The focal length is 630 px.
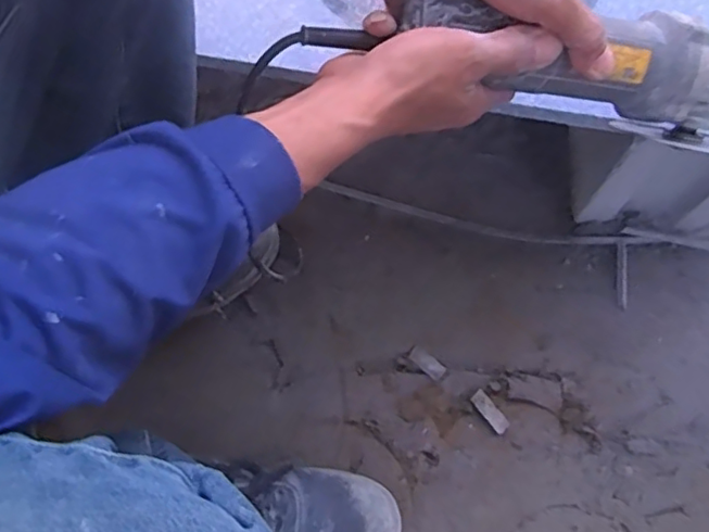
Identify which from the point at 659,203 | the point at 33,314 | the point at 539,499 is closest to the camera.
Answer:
the point at 33,314

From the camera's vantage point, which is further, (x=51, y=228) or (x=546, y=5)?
(x=546, y=5)

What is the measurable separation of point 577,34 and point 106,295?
0.308 metres

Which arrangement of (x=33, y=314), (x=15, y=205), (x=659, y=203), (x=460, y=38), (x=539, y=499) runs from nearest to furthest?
(x=33, y=314)
(x=15, y=205)
(x=460, y=38)
(x=539, y=499)
(x=659, y=203)

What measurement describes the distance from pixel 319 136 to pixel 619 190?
446mm

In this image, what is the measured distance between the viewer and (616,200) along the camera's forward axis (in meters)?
0.684

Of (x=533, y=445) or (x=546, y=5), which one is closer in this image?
(x=546, y=5)

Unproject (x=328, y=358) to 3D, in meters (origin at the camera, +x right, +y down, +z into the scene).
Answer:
(-0.027, 0.098, 0.667)

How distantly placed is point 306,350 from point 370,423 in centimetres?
10.2

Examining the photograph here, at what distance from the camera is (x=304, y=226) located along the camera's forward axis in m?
0.721

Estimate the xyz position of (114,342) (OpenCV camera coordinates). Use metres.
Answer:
(-0.113, 0.036, 0.298)

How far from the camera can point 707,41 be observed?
423 mm

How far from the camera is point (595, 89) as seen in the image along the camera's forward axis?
0.441 meters

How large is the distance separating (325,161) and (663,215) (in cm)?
49.1

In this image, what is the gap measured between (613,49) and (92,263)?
0.350 m

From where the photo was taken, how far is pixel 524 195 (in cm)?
73.1

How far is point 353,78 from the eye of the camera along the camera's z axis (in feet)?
1.198

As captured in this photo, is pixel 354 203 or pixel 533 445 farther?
pixel 354 203

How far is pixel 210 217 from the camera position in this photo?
12.53 inches

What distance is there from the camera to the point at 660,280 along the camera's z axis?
0.690 meters

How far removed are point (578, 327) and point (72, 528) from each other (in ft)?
1.967

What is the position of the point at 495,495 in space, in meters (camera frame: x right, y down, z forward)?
(0.137, 0.223, 0.614)

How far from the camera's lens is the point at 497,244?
2.317ft
